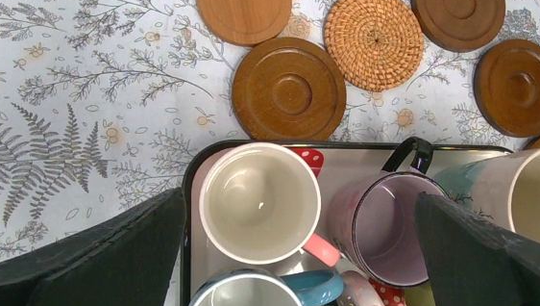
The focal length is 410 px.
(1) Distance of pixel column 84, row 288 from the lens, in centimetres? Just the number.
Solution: 8.5
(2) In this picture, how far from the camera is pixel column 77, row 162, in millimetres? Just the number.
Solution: 371
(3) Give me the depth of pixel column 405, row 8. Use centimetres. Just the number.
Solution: 42.3
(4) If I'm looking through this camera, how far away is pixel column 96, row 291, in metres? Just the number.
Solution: 0.089
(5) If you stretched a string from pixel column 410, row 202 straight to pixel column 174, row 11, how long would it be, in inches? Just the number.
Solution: 11.1
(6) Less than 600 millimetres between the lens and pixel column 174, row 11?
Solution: Yes.
